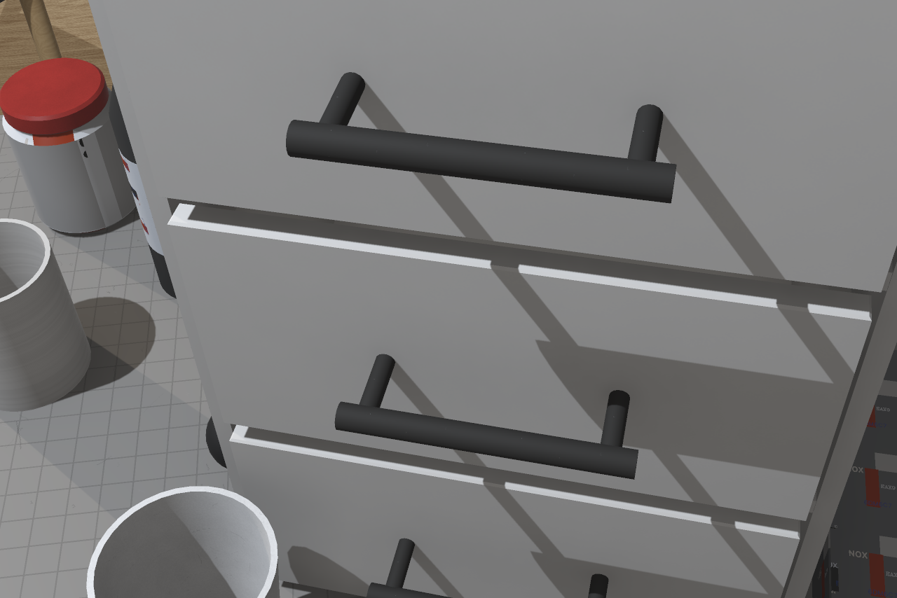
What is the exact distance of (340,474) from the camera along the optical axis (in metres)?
0.525

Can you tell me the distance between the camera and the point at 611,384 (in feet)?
1.438

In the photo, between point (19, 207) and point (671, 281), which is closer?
point (671, 281)

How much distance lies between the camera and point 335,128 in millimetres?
339

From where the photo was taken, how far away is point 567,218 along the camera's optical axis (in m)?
0.384

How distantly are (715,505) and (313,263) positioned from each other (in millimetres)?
193

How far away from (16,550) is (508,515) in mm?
295

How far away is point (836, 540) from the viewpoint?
57.7 centimetres

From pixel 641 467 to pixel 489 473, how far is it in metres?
0.071

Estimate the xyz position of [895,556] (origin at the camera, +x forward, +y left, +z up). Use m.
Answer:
(0.570, -0.218, -0.126)

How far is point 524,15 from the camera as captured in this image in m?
0.332

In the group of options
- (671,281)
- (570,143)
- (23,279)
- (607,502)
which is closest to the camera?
(570,143)

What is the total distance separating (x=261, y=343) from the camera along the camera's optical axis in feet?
1.541

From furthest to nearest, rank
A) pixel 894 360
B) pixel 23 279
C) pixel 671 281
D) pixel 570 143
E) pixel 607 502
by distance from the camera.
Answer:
pixel 23 279 > pixel 894 360 > pixel 607 502 > pixel 671 281 > pixel 570 143

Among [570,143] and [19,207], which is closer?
[570,143]

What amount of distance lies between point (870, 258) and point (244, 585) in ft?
1.141

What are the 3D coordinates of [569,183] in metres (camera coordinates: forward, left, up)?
(0.326, -0.034, 0.032)

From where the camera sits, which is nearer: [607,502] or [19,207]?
[607,502]

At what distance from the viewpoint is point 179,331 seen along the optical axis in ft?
2.468

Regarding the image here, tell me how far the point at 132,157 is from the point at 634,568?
376mm

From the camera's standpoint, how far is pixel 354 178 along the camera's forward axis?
0.393m

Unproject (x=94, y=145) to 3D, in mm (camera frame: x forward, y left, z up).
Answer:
(771, 234, 102)

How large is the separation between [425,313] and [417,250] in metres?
0.029
